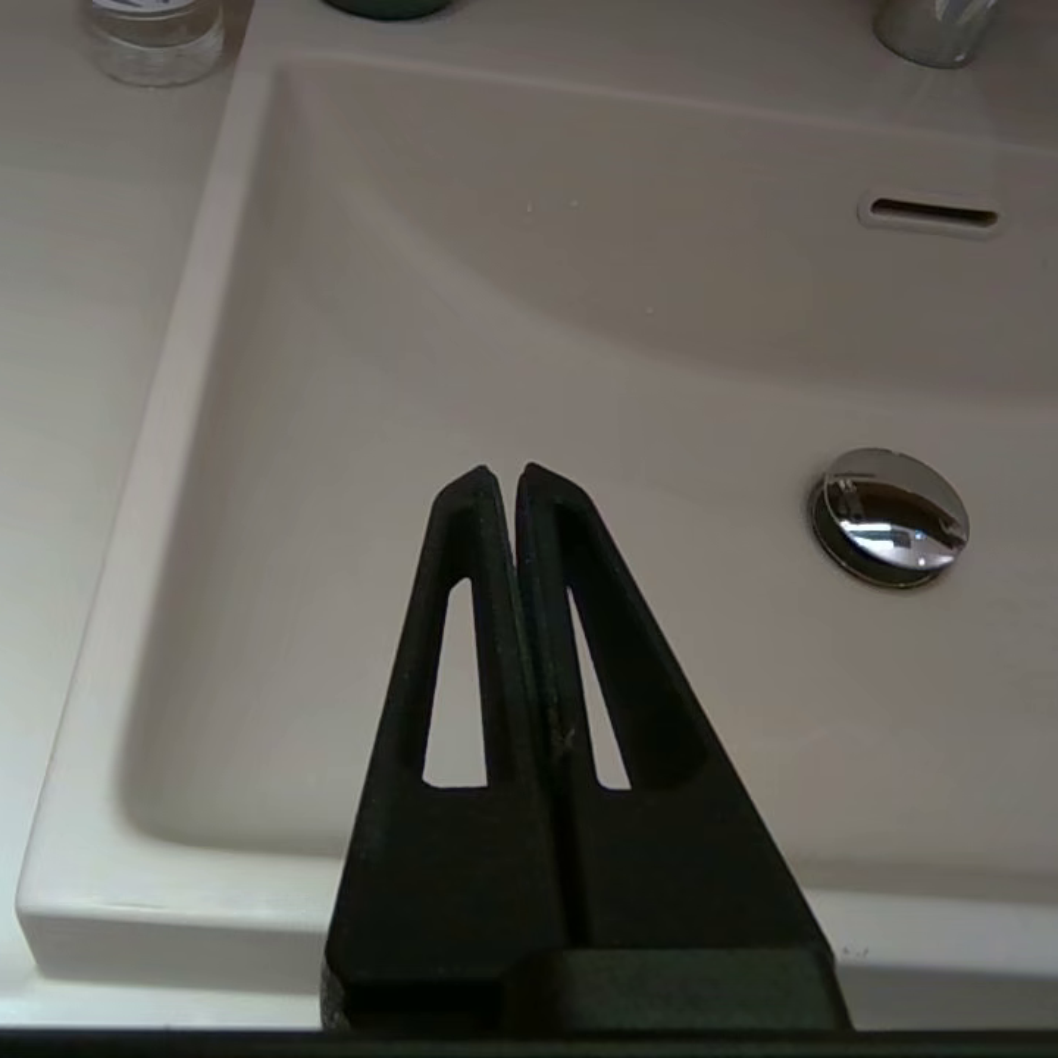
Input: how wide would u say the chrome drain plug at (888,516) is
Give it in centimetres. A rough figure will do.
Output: About 7 centimetres.
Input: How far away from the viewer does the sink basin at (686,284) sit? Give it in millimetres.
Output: 445 millimetres, roughly.
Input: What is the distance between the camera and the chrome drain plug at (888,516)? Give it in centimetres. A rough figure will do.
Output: Its depth is about 43 centimetres.
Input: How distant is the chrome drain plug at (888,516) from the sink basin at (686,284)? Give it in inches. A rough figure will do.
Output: About 6 inches, straight-line.
